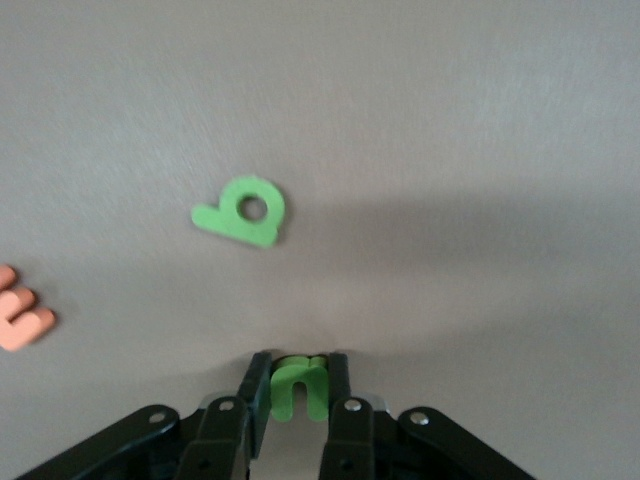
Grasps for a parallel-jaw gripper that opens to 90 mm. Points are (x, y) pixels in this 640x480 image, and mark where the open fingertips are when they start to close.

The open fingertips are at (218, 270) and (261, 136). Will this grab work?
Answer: Yes

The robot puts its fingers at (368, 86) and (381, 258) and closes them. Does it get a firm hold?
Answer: No

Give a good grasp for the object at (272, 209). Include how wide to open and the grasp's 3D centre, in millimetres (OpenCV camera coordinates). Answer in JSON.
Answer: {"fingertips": [[227, 261], [258, 148]], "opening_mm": 46, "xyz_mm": [-31, -15, 151]}

